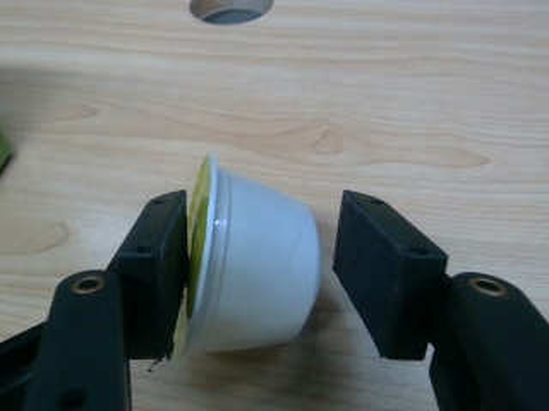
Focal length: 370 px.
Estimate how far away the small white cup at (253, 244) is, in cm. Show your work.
Real span ≈ 3.7 cm
Opposite edges: (242, 349), (260, 185)
Span in the image = √((260 − 242)² + (349 − 185)²) = 165 px
Distance from the camera = focal length × real span ÷ span in the image = 370 × 3.7 ÷ 165 = 8.3 cm
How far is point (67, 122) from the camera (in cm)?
17.0
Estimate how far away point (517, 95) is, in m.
0.158
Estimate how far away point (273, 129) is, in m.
0.158
